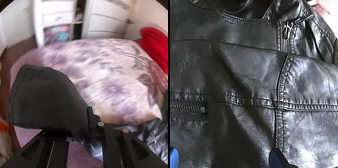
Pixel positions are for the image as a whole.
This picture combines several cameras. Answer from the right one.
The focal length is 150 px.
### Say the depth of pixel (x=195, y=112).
About 12.4 cm

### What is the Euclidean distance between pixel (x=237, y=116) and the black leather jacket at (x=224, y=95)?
About 2.2 cm

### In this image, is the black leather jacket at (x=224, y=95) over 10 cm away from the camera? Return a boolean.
True

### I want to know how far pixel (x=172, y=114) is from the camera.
About 11.7 cm

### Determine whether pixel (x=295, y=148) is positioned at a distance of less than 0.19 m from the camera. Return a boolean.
True

